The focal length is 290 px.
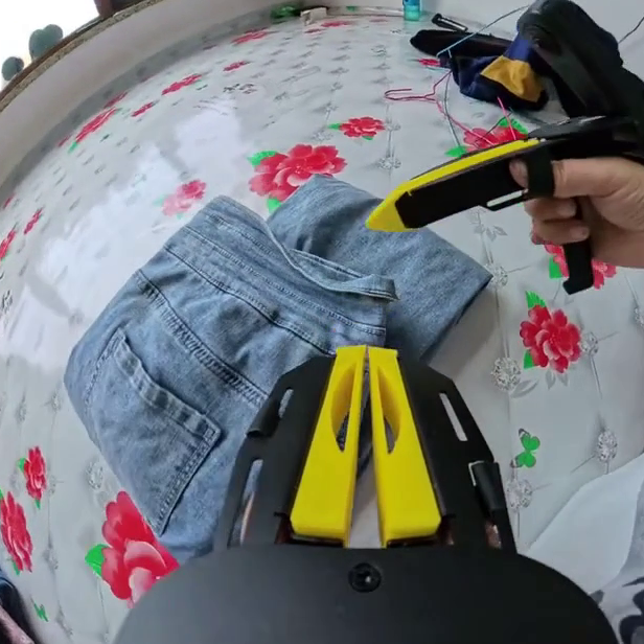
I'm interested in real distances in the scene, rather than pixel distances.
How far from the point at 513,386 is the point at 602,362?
0.434 feet

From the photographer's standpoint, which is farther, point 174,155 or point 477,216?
point 174,155

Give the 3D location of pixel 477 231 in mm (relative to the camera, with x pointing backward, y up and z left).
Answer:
(-327, 118, -190)

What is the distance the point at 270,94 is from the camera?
1.904 feet

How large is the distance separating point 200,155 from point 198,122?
170 mm

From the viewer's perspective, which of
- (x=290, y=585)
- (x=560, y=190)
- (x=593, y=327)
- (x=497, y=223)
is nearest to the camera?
(x=290, y=585)

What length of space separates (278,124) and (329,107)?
110mm

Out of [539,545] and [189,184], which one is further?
[189,184]

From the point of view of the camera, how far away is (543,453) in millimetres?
209

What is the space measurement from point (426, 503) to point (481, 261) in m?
0.32

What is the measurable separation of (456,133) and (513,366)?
1.385 feet

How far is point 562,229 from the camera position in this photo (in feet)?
0.49

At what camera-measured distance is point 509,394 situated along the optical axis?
9.48 inches

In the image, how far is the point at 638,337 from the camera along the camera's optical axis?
0.23 metres

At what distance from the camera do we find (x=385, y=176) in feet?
1.27

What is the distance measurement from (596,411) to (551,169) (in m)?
0.26

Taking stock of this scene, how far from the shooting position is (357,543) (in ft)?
0.67

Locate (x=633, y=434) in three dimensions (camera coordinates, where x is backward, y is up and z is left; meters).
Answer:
(-0.189, -0.121, -0.345)

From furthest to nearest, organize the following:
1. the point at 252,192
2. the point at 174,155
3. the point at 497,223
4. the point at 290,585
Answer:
the point at 174,155 > the point at 252,192 > the point at 497,223 > the point at 290,585

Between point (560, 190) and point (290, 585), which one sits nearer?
point (290, 585)

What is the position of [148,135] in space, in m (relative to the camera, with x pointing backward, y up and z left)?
(-0.599, 0.465, 0.449)

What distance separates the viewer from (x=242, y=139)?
0.49m

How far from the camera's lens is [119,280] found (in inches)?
15.15
